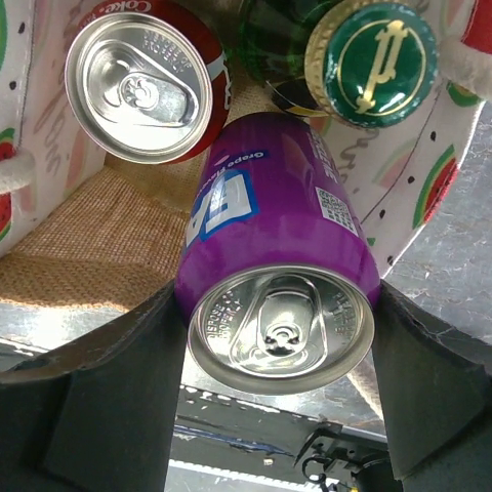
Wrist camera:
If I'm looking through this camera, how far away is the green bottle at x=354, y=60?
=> approx. 0.08 m
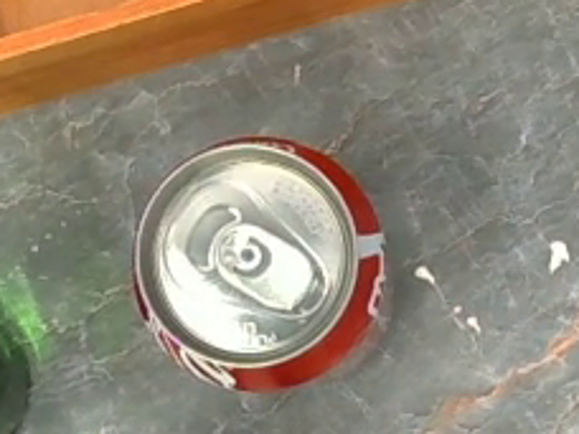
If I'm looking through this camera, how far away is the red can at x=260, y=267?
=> approx. 0.24 m
